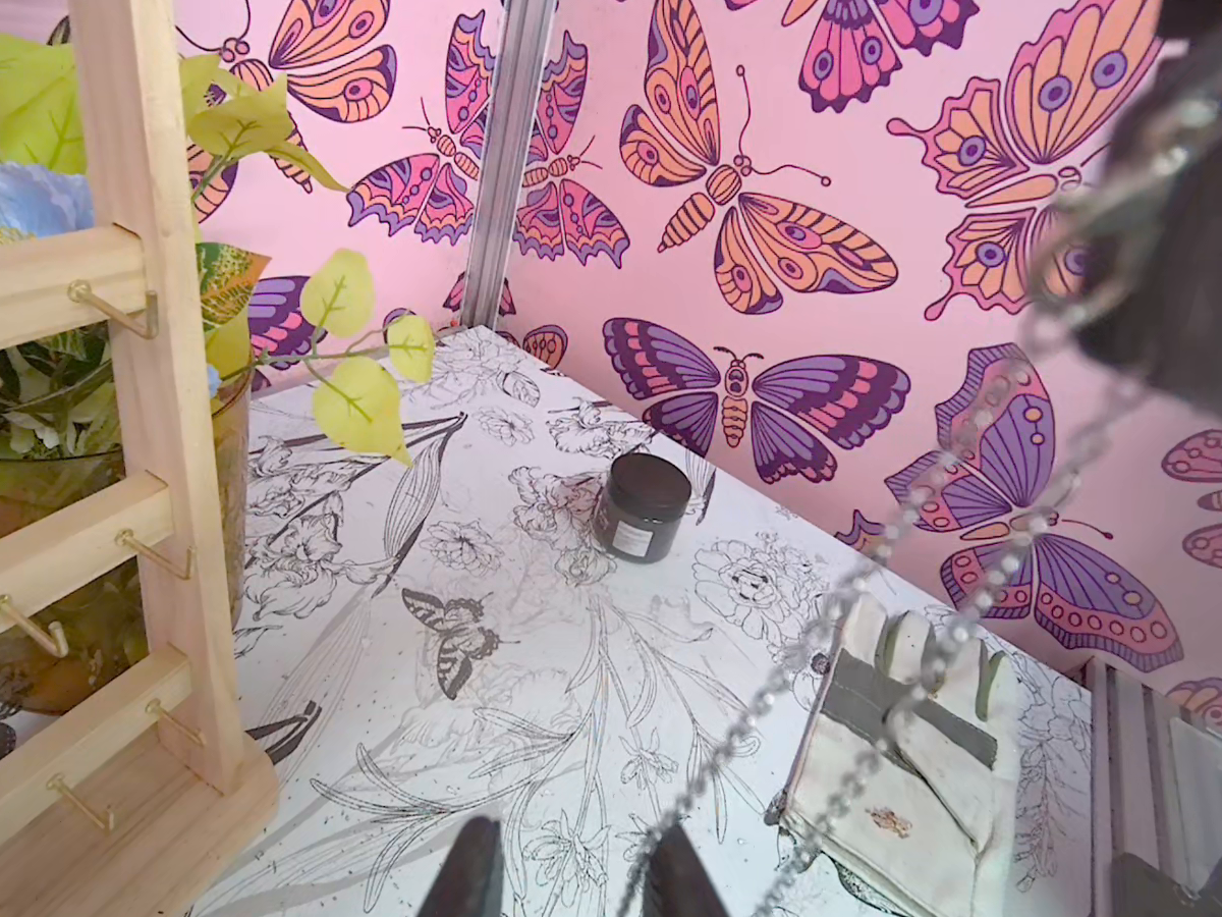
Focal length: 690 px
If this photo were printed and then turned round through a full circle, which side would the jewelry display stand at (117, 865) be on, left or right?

left

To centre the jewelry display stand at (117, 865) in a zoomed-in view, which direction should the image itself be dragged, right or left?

right

